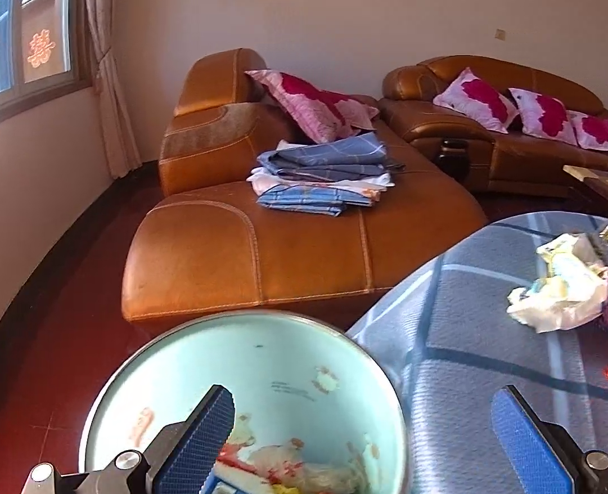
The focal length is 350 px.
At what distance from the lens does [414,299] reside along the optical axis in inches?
10.70

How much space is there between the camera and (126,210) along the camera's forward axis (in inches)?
81.76

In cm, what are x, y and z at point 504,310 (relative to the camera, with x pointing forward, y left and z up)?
(23.2, -15.3, -4.6)

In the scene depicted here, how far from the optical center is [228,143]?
109.3 cm

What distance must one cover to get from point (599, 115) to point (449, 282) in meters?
3.09

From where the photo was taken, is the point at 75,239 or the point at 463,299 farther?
the point at 75,239

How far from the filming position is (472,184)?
69.08 inches

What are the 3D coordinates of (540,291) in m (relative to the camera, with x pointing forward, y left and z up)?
(0.200, -0.163, -0.027)

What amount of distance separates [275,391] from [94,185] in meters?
2.31

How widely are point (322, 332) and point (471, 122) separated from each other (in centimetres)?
177.3

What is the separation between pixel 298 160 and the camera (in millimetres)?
968

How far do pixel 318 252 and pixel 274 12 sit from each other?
2.13 m

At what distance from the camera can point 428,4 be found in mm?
2021

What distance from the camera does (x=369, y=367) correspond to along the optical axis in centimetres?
22.0

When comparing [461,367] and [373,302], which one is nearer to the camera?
[461,367]

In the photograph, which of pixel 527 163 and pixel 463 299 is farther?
pixel 527 163

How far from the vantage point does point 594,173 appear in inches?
43.78

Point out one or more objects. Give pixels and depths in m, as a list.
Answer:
- brown leather sofa (278,252): 0.808 m
- pale green trash bin (149,403): 0.249 m
